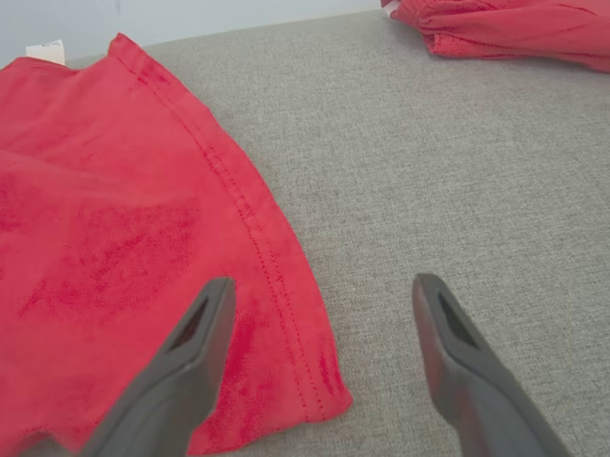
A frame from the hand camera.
1. What distance separates the spot at pixel (73, 421) from the camera?
14.1 cm
2. distance camera the spot at pixel (302, 63)
32.2 cm
3. So how far away from us is the spot at pixel (176, 46) in this picture?
39.0 cm
4. farther from camera: the spot at pixel (100, 180) or the spot at pixel (471, 25)?
the spot at pixel (471, 25)
5. How far does the camera sit from the spot at pixel (421, 194)?
20.6 cm
6. What is the direct line distance between the spot at pixel (100, 180) and the spot at pixel (421, 194)?
15.3 cm
7. What's the spatial distance between the spot at pixel (575, 25) and the spot at pixel (302, 63)?
17.4 cm
8. Distance of the spot at pixel (575, 25) from the lens?
26.3 cm
